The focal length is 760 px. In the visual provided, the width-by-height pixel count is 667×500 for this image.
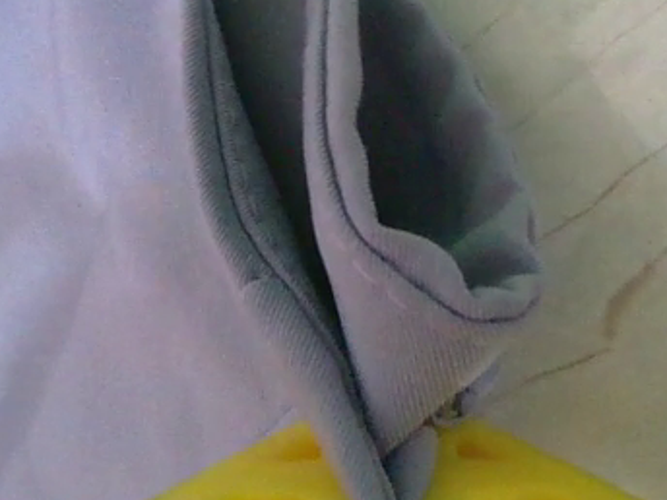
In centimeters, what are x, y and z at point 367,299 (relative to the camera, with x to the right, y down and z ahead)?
(0.3, 0.5, 7.3)

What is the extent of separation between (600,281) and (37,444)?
0.446 ft

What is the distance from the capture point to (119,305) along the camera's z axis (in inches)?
5.96

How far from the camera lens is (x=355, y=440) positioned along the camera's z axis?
0.076 m

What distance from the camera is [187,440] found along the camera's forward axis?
14.8cm

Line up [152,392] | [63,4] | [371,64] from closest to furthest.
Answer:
[371,64]
[63,4]
[152,392]

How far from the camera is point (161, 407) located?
5.93 inches

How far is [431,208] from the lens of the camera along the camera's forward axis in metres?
0.102

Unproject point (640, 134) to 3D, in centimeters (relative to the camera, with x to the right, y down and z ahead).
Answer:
(3.7, -1.4, 8.7)

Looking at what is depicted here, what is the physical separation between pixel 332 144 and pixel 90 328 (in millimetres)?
99

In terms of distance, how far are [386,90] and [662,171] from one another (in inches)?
1.46

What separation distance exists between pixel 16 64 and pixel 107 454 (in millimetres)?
81

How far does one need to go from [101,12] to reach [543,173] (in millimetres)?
77

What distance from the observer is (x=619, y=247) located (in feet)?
0.301

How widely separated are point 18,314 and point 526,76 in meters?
0.127

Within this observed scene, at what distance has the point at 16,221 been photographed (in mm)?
166

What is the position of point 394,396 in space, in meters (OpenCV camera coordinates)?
(0.006, 0.014, 0.077)

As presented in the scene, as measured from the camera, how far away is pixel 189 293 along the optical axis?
0.453ft

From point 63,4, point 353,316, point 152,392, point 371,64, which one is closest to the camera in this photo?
point 353,316

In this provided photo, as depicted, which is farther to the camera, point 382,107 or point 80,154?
point 80,154

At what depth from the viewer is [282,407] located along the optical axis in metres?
0.131

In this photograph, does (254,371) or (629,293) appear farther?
(254,371)

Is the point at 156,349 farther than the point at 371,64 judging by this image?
Yes
